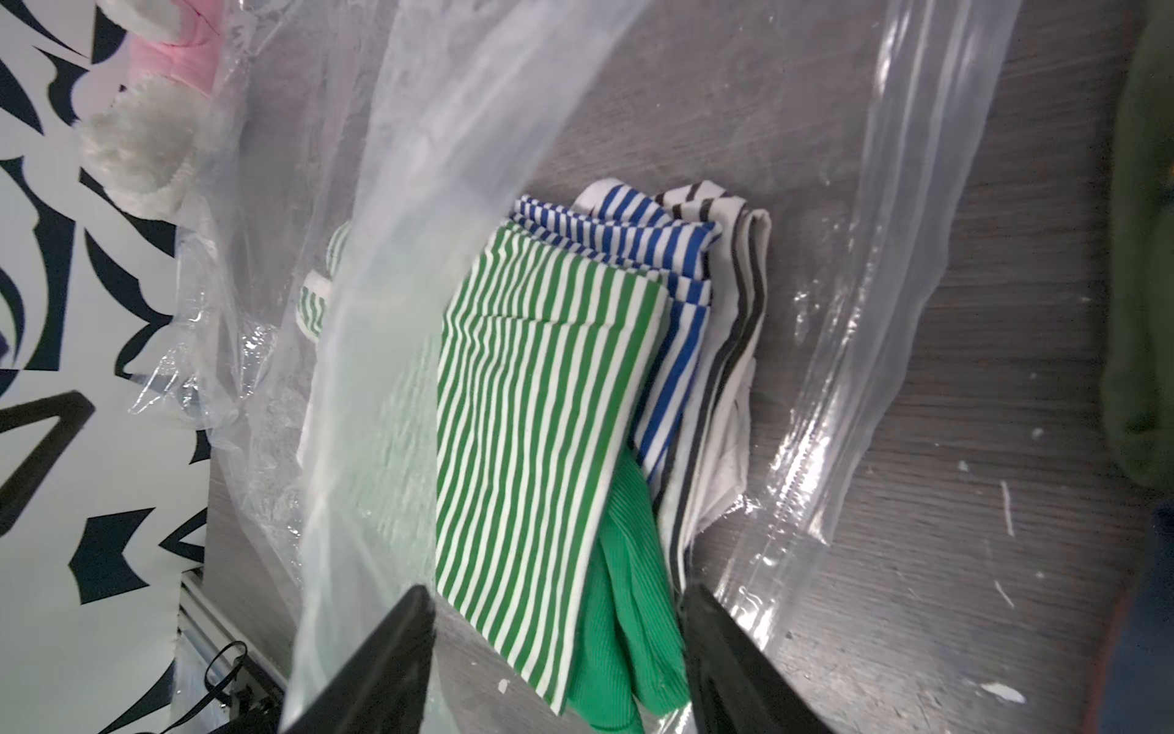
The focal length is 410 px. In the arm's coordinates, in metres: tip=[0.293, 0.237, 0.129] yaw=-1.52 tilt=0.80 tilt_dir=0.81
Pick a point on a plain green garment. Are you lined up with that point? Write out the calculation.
Plain green garment: pixel (630, 648)
Going straight down, the gripper lands at: (701, 521)
Gap right in the image ≈ -0.027 m
Gap up in the image ≈ -0.049 m
Image right, in the arm's axes = (cos(yaw), sin(yaw)) = (cos(-1.52), sin(-1.52)) = (0.051, -0.999)
Image up, in the arm's axes = (-sin(yaw), cos(yaw)) = (0.999, 0.051)
Move = gap right · image right + gap up · image up = -0.027 · (0.051, -0.999) + (-0.049) · (0.999, 0.051) = (-0.050, 0.024) m
New position = tip + move = (0.293, 0.237) + (-0.050, 0.024) = (0.243, 0.261) m
Distance to move = √((-0.050)² + 0.024²) = 0.055 m
Lined up (within 0.02 m)? 0.055 ≥ 0.02, so no
